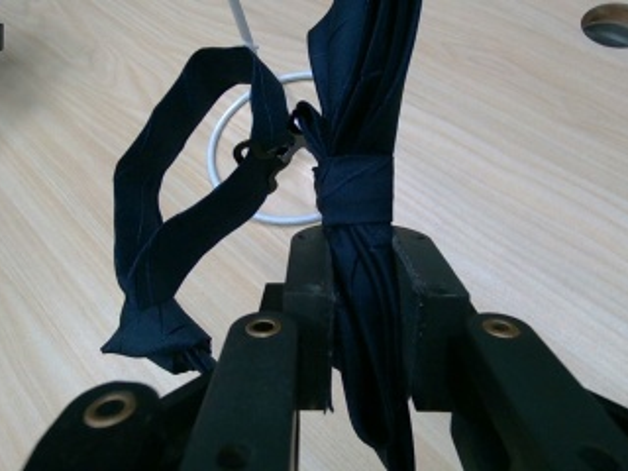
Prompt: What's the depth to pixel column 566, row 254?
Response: ~251 mm

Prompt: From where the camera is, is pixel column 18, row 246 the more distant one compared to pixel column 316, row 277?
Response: yes

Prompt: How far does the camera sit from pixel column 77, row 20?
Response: ~446 mm

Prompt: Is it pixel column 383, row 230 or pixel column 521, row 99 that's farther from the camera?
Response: pixel column 521, row 99

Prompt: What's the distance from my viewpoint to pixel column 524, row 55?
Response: ~320 mm

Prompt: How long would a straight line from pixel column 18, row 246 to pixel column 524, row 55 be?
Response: ~410 mm

